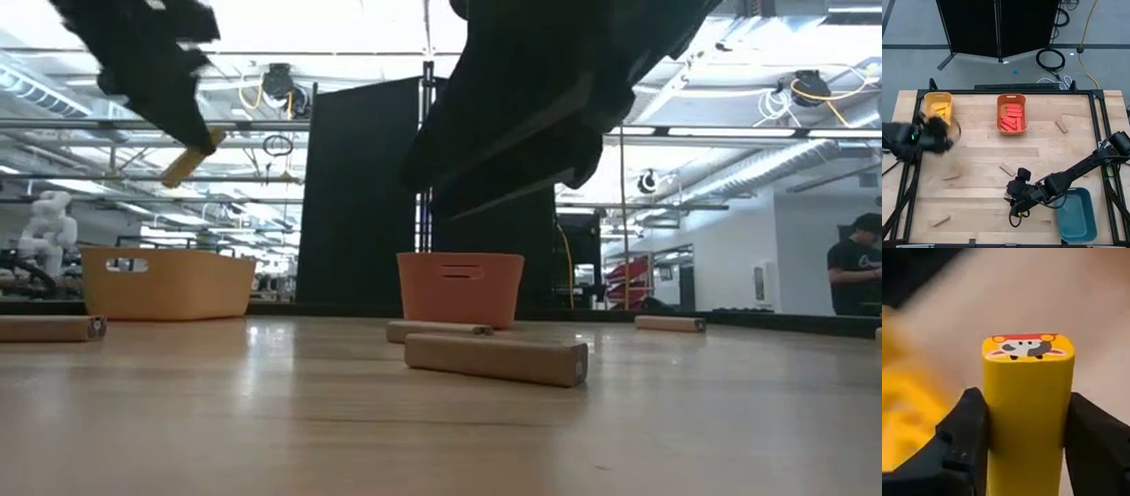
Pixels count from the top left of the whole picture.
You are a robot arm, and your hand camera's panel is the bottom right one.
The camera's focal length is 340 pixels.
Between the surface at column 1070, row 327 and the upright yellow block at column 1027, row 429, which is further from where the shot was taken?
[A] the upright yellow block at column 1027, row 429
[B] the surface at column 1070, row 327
B

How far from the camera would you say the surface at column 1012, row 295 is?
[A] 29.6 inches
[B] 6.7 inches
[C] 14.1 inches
C

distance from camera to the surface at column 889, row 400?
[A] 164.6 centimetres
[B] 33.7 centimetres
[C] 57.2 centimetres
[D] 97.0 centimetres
B

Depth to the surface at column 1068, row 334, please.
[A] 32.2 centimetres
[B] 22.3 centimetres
A

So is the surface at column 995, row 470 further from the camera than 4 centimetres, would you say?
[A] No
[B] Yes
B

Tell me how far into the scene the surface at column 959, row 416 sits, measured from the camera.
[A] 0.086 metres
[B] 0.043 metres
A

